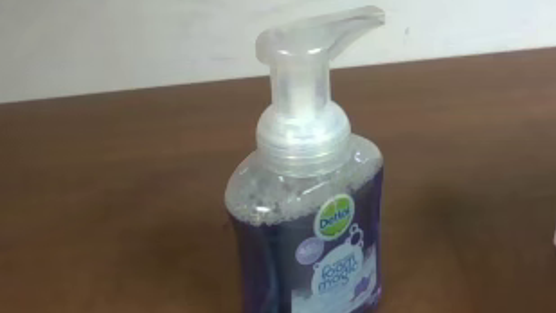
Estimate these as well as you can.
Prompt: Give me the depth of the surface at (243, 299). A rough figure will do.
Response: 0.29m or so.

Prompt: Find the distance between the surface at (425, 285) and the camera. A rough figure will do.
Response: I'd say 0.35m.

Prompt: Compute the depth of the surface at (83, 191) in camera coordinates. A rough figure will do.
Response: It's 0.46m away.

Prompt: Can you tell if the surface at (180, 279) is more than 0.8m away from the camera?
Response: No

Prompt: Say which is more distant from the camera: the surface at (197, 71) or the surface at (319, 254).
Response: I think the surface at (197, 71).

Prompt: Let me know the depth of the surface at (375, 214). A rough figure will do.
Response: Depth: 0.29m.

